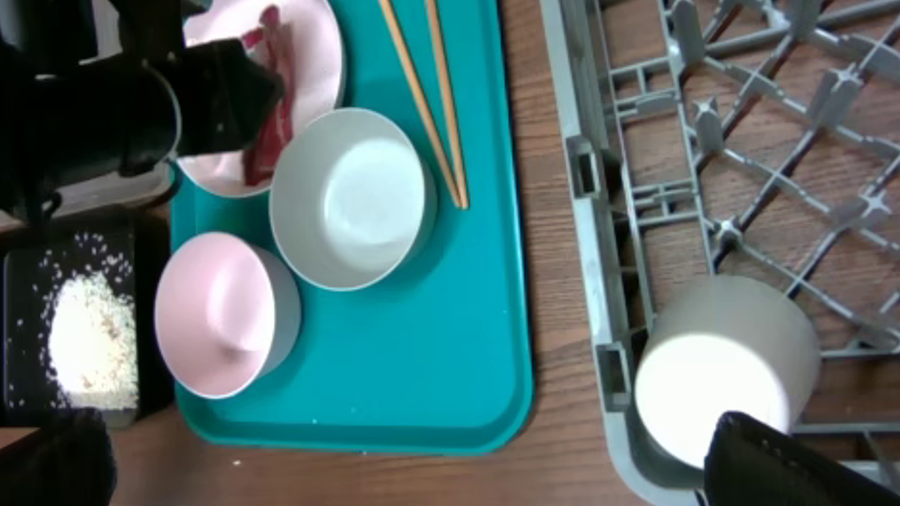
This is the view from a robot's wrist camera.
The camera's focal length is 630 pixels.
Sideways move to line up with the small white cup at (730,355), please. 12.2 cm to the right
Estimate how far from the lens the small white cup at (730,355) is. about 23.6 cm
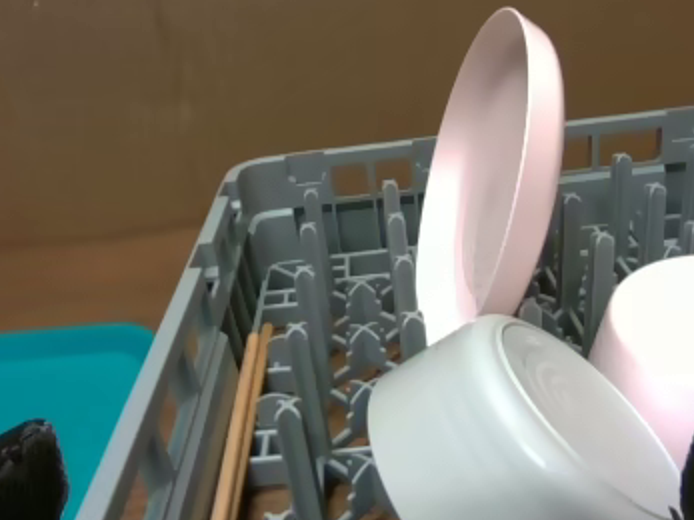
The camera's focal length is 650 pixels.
Sideways move to line up with the chopstick at (241,435), please. 6.7 cm to the left
Estimate how far from the lens the chopstick at (241,435) is. about 33.2 cm
